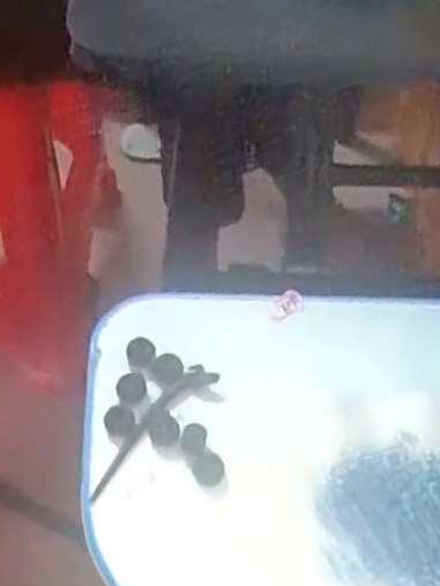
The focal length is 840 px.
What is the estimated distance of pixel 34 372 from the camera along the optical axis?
3.738 feet

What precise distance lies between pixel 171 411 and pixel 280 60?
277 mm

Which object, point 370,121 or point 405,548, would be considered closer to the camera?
point 405,548

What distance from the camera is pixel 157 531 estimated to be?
40.0 centimetres

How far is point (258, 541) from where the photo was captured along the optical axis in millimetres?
401

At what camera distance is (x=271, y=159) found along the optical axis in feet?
2.225

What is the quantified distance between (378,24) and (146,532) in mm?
351

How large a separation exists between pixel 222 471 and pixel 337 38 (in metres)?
0.303

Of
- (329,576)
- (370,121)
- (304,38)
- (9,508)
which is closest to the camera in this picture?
(329,576)

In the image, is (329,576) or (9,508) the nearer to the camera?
(329,576)

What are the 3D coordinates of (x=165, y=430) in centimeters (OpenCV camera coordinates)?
(-2.8, 7.1, 42.9)

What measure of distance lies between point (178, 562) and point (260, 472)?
6.0cm

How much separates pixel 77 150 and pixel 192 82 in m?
0.639

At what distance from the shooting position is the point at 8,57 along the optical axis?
828 mm

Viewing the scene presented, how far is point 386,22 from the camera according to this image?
55.2 cm

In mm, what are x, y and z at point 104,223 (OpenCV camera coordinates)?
(-187, -112, 1350)

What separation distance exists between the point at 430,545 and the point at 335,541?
0.043 m

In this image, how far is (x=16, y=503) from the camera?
3.873 ft

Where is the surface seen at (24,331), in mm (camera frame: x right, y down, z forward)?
(-263, 52, 1114)

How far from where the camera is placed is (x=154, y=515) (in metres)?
0.404

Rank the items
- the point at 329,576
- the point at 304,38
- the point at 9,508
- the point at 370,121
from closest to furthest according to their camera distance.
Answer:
the point at 329,576
the point at 304,38
the point at 370,121
the point at 9,508

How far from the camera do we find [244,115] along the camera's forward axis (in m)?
0.648
